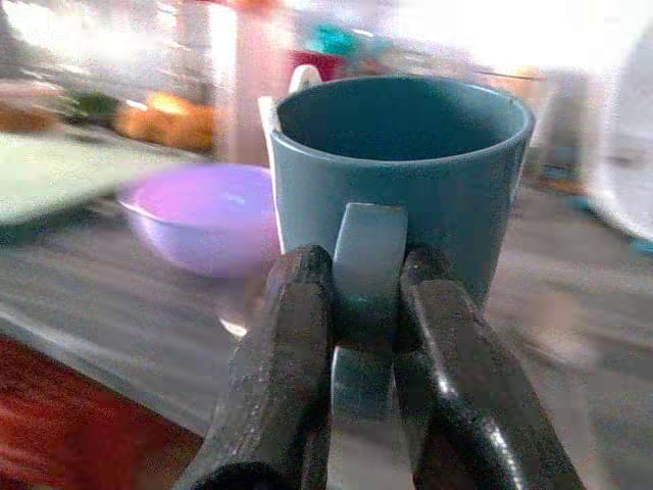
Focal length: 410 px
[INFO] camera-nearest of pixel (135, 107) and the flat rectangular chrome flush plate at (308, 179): Flat rectangular chrome flush plate not visible
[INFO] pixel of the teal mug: (403, 174)
